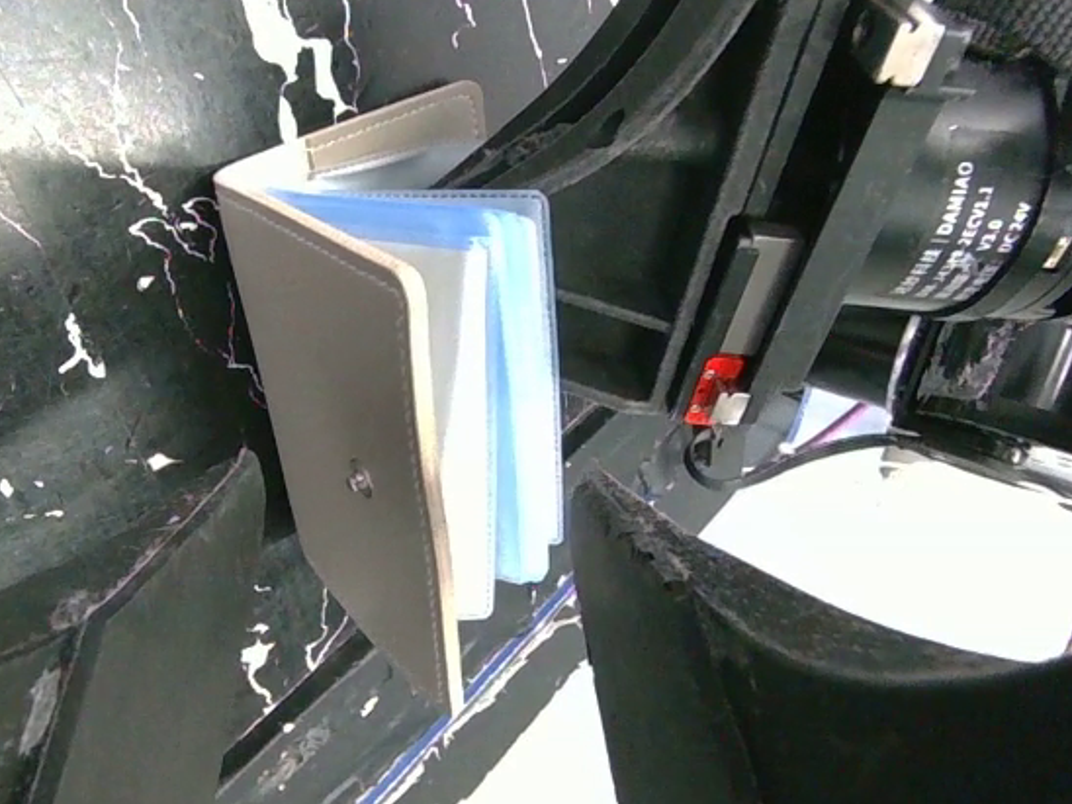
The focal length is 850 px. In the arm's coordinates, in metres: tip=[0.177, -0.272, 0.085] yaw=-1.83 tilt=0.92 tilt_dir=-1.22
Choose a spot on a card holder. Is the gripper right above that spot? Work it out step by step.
Card holder: at (394, 278)
Where the gripper would land: (402, 471)
Gap right in the image ~ -0.001 m
Gap up in the image ~ 0.035 m
Image right, in the arm's axes = (cos(yaw), sin(yaw)) = (cos(-1.83), sin(-1.83)) = (-0.256, -0.967)
Image up, in the arm's axes = (-sin(yaw), cos(yaw)) = (0.967, -0.256)
Move = gap right * image right + gap up * image up = -0.001 * (-0.256, -0.967) + 0.035 * (0.967, -0.256) = (0.034, -0.008) m
Goal = tip + move = (0.177, -0.272) + (0.034, -0.008) = (0.211, -0.280) m
Distance to move = sqrt(0.034**2 + (-0.008)**2) = 0.035 m
Lined up (within 0.02 m)? 0.035 >= 0.02, so no
